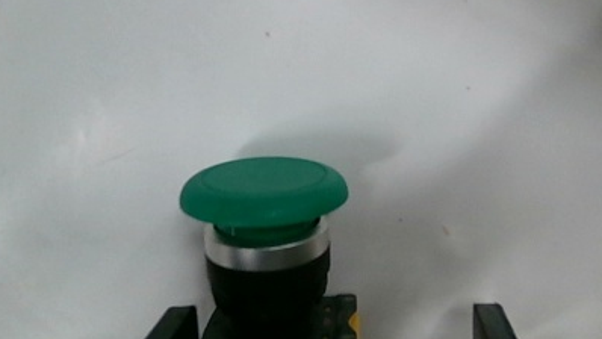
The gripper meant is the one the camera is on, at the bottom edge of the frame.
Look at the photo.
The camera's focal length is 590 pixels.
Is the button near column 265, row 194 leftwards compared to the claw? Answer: Yes.
